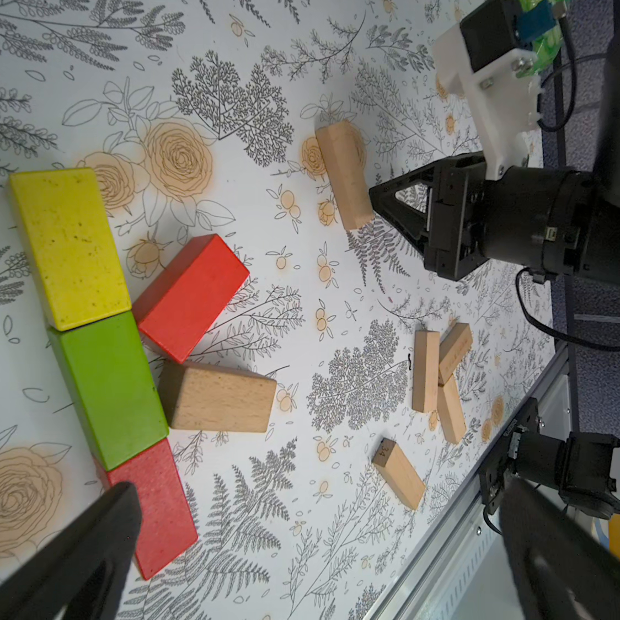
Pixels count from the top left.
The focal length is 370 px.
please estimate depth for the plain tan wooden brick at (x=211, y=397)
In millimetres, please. 195
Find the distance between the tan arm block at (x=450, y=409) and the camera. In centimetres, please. 40.0
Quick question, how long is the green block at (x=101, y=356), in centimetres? 6.0
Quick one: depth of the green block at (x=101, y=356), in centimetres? 15.9
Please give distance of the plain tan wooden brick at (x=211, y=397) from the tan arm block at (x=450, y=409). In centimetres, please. 29.4
